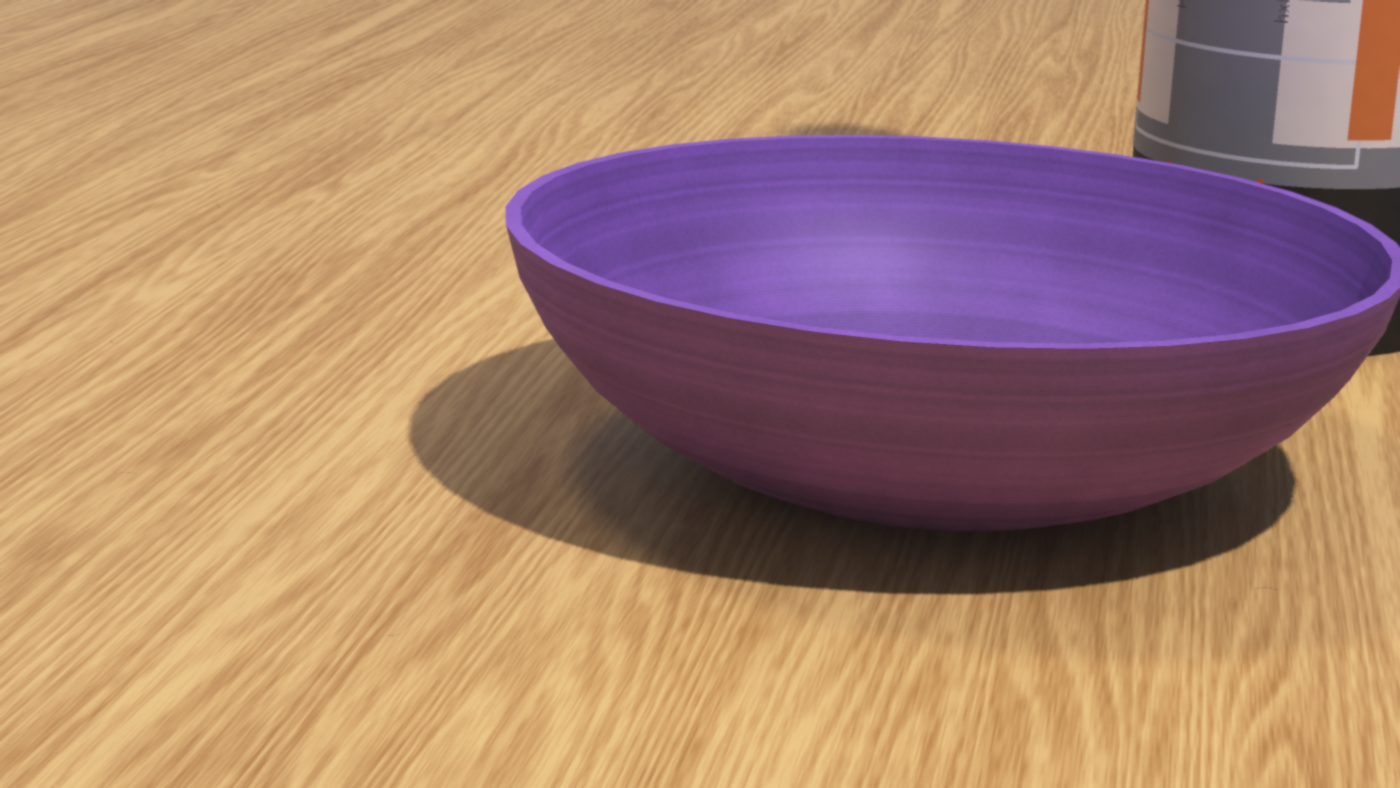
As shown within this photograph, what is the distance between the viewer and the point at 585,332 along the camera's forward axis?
474mm

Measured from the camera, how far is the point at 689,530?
1.604ft

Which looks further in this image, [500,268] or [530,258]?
[500,268]

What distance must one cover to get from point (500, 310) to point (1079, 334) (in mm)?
140

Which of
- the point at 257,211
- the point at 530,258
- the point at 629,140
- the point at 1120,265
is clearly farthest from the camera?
the point at 629,140

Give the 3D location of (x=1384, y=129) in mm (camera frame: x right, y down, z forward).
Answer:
(155, -60, 604)

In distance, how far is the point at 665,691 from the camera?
0.418 meters

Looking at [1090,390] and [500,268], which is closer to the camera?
[1090,390]

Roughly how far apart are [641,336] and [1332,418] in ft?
0.607

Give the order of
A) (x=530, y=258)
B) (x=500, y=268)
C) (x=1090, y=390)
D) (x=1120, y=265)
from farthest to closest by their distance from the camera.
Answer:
(x=500, y=268)
(x=1120, y=265)
(x=530, y=258)
(x=1090, y=390)

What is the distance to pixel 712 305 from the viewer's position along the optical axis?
57.0cm

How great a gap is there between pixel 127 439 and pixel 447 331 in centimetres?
10.3

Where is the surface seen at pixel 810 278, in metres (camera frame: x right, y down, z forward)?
(0.024, -0.025, 0.585)

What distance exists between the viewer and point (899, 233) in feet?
1.946

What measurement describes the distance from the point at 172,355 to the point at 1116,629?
23.4cm

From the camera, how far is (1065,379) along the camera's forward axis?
0.437 m

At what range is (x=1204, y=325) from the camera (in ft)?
1.834

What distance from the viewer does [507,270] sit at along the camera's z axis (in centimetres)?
66.6

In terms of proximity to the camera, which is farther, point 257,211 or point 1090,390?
point 257,211

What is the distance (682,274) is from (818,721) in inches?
7.04

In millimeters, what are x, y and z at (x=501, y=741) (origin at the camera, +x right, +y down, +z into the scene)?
(-30, 52, 397)

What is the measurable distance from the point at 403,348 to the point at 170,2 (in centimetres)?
49.6

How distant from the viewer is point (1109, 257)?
22.89 inches
